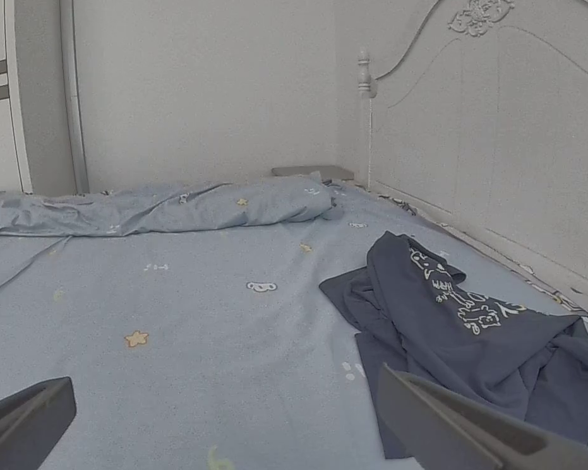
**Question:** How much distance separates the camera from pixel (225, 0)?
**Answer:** 1565 millimetres.

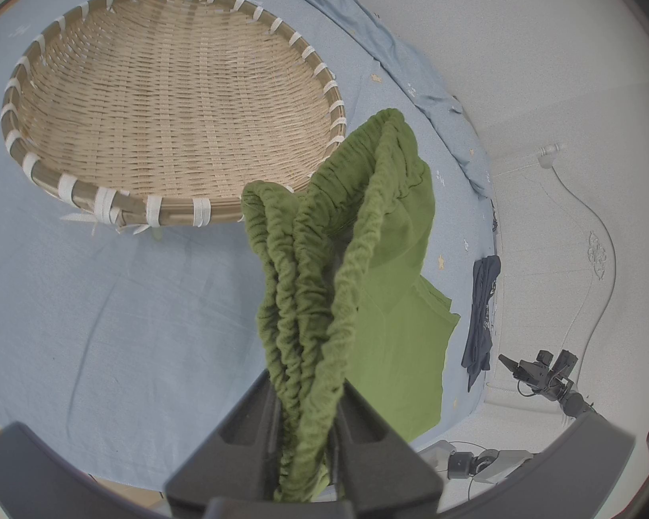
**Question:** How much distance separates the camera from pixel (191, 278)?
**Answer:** 146 millimetres.

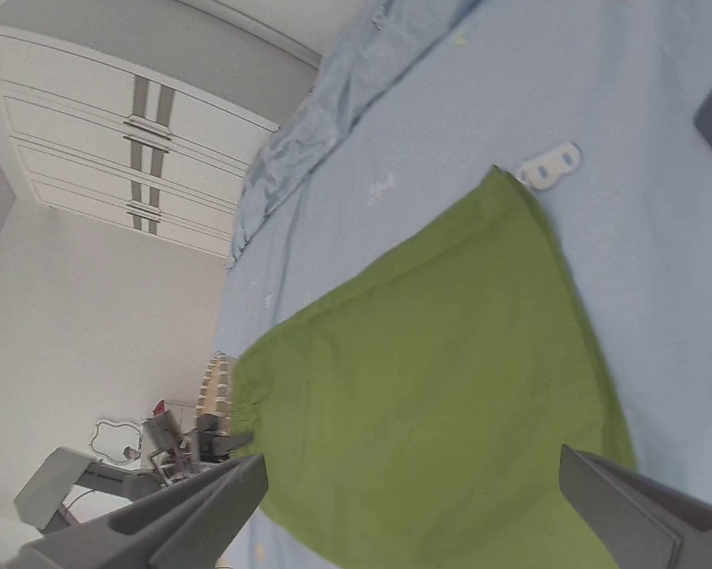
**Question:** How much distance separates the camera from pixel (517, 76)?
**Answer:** 245 millimetres.

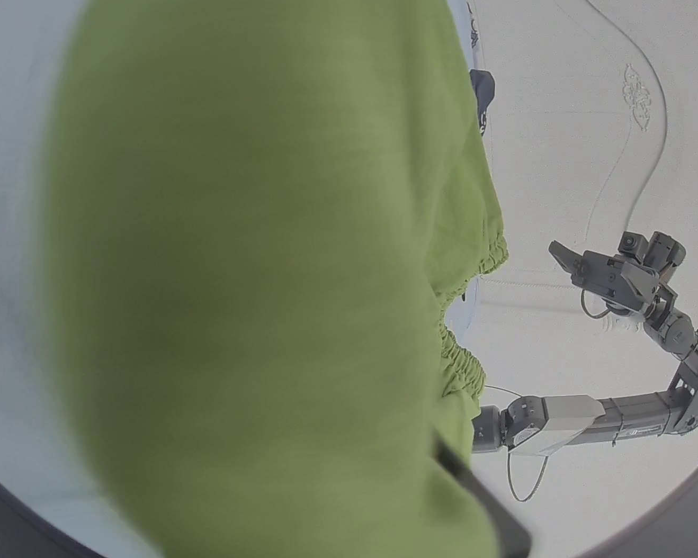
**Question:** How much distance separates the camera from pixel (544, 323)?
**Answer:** 734 millimetres.

